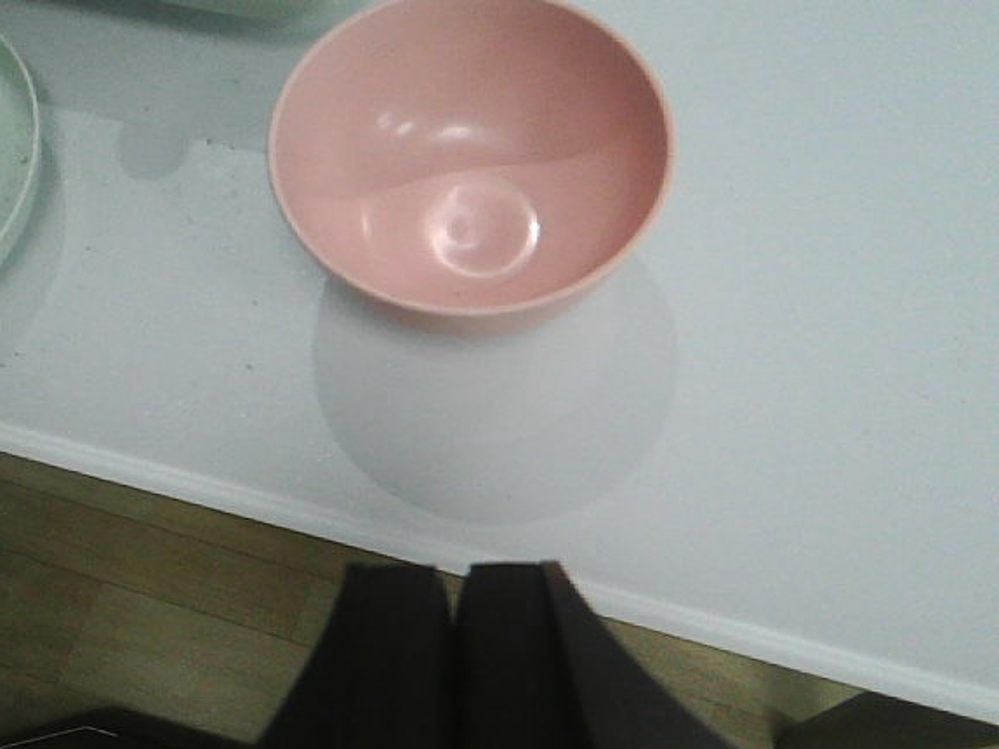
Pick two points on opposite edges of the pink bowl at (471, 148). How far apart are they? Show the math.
Actual size ~ 13.0 cm
Edges: (270, 165), (668, 165)
Apparent size = 668 - 270 = 398 px
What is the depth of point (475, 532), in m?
0.292
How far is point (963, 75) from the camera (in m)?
0.361
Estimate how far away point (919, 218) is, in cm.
33.4
